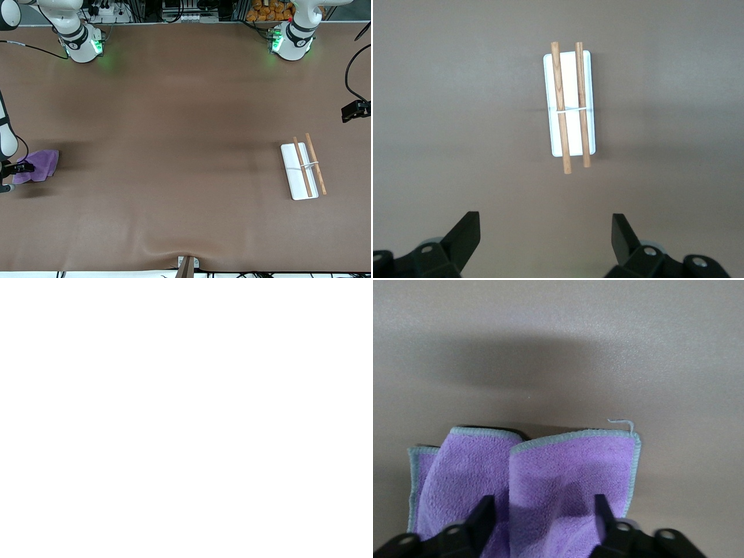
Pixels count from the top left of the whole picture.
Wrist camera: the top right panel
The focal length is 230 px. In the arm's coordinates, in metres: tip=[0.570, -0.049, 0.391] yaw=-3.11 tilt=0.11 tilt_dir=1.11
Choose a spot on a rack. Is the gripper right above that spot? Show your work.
Rack: pixel (569, 103)
Spot straight below the gripper: (562, 148)
Offset right in the image: about 0.014 m
Offset up in the image: about 0.081 m
Image right, in the arm's axes = (cos(yaw), sin(yaw)) = (cos(-3.11), sin(-3.11)) = (-1.000, -0.032)
Image up, in the arm's axes = (-sin(yaw), cos(yaw)) = (0.032, -1.000)
Move = offset right * image right + offset up * image up = 0.014 * (-1.000, -0.032) + 0.081 * (0.032, -1.000) = (-0.011, -0.081) m
Target = tip + move = (0.570, -0.049) + (-0.011, -0.081) = (0.559, -0.130) m
Distance to move = sqrt((-0.011)^2 + (-0.081)^2) = 0.082 m
Lined up (within 0.02 m)? 0.082 >= 0.02, so no
